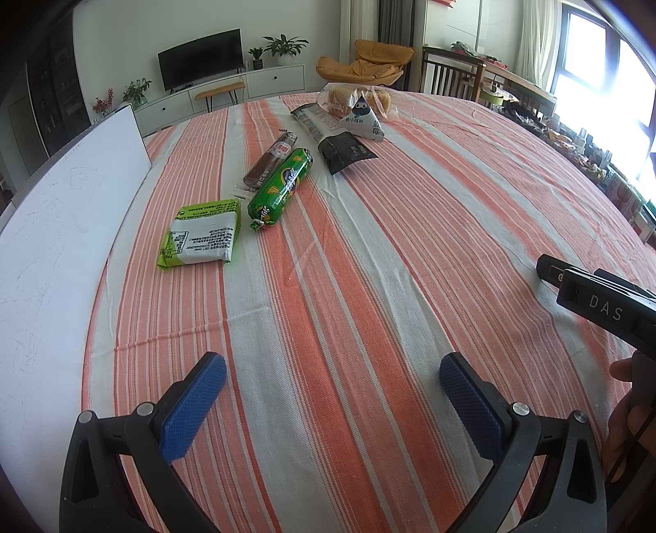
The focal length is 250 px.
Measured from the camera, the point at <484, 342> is 0.118 m away.
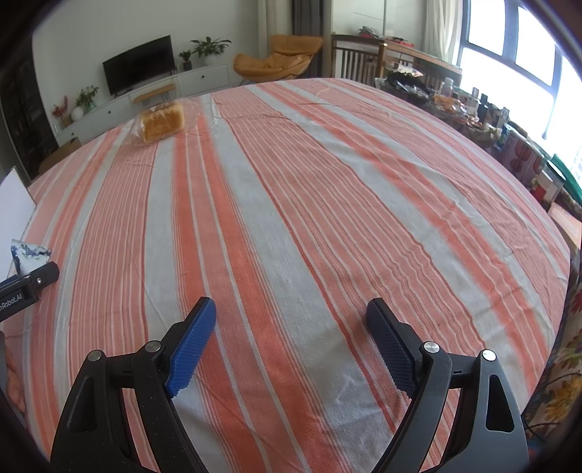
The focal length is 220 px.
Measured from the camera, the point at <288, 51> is 1.671 m away.
